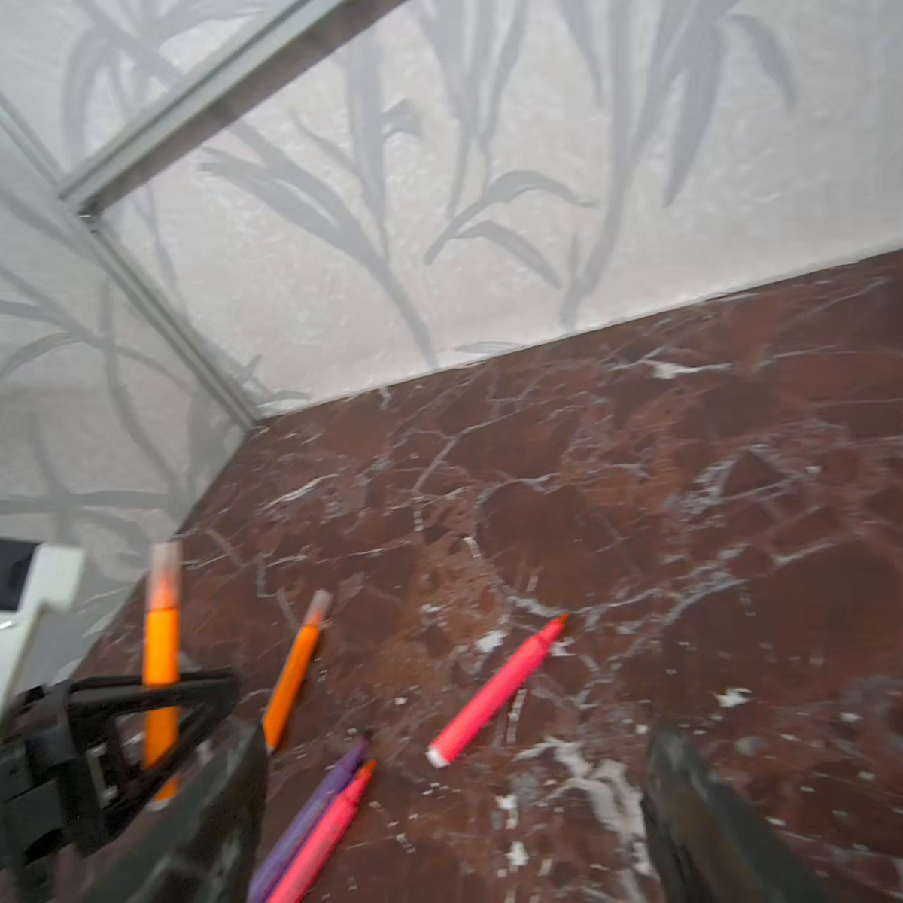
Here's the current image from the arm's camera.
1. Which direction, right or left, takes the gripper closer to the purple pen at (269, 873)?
left
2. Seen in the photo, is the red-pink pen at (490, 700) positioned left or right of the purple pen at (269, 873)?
right
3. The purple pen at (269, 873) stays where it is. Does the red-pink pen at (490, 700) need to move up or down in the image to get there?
down
